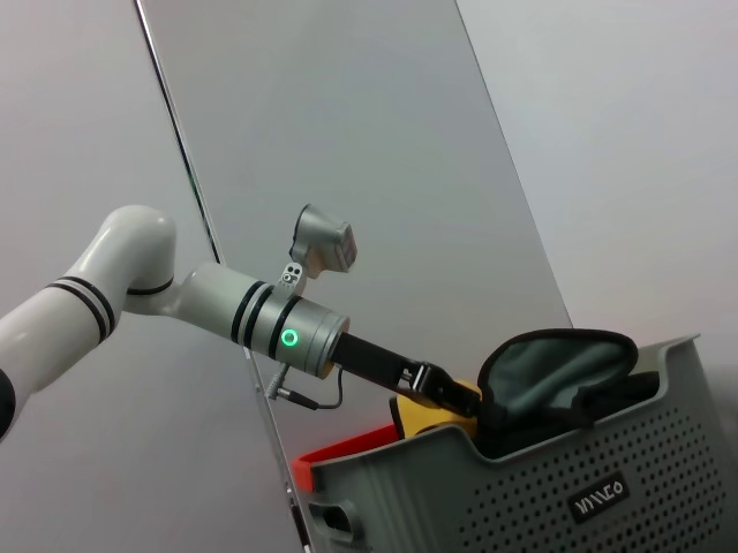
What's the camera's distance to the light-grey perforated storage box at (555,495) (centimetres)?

It's roughly 53.5 centimetres from the lens.

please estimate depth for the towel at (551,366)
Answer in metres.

Approximately 0.589 metres.

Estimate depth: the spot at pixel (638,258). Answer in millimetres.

Somewhere near 753 millimetres.

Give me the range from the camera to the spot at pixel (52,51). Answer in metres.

Roughly 0.744 metres from the viewpoint.

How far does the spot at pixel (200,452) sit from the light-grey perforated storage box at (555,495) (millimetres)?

Straight line: 355 millimetres.

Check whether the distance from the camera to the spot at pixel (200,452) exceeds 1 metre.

no

